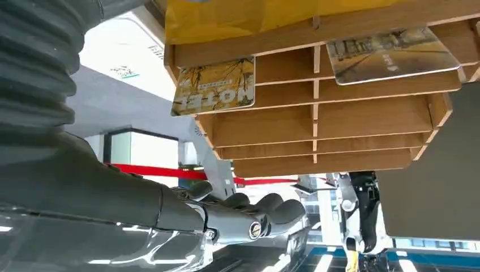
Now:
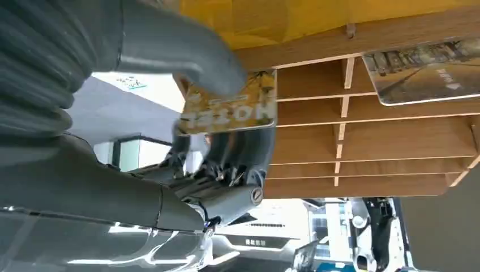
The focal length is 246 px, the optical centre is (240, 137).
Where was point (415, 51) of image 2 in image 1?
[369, 39]
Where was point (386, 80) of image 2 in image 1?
[342, 64]
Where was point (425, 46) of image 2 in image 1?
[377, 35]
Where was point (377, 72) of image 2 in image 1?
[336, 58]
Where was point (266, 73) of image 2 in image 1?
[246, 60]
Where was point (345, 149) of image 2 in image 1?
[320, 128]
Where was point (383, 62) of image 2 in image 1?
[342, 49]
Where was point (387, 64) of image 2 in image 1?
[345, 51]
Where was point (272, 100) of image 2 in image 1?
[252, 83]
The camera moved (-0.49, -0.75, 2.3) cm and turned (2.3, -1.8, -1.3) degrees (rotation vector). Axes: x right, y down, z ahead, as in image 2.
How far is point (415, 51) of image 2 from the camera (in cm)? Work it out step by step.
In image 1: (369, 39)
Lens distortion: small
With the camera's turn undone = (369, 39) rotated by (-2.3, 1.8, 1.3) degrees = (379, 52)
Parallax in x = 379 - 415 = -36 px
Pixels from centre = 379 - 240 = 139 px
Depth = (focal length × move right - pixels from centre × move ahead) / parallax = (246 × (-0.49) - 139 × 2.3) / (-36) = (-120.54 - 319.7) / (-36) = -440.24 / (-36) = 12.2 cm
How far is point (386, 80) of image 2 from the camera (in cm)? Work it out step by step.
In image 1: (342, 64)
Lens distortion: small
With the camera's turn undone = (342, 64) rotated by (-2.3, 1.8, 1.3) degrees = (352, 76)
Parallax in x = 352 - 386 = -34 px
Pixels from centre = 352 - 240 = 112 px
Depth = (focal length × move right - pixels from centre × move ahead) / parallax = (246 × (-0.49) - 112 × 2.3) / (-34) = (-120.54 - 257.6) / (-34) = -378.14 / (-34) = 11.1 cm
